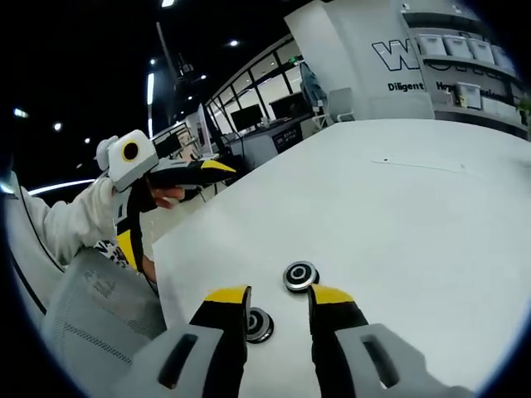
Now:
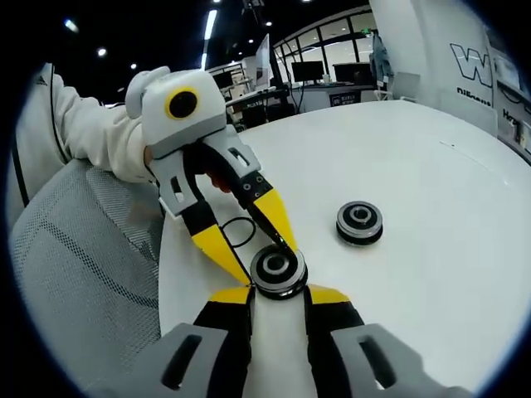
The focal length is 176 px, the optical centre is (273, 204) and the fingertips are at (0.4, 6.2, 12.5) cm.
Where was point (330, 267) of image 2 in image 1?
[286, 313]
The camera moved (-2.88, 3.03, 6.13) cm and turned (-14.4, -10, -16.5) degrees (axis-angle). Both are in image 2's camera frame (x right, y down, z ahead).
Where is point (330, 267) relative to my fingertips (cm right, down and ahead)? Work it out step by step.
Match in image 1: (286, 313)
Lens distortion: too large to triangulate
Estimated depth ~ 13.1 cm
Right of the camera ~ 4.6 cm
Down from the camera ~ 5.1 cm
Offset = (right, down, depth) - fingertips = (4.6, 5.1, 13.1) - (0.4, 6.2, 12.5) = (4.2, -1.1, 0.6) cm
Is that point where the fingertips would close? maybe
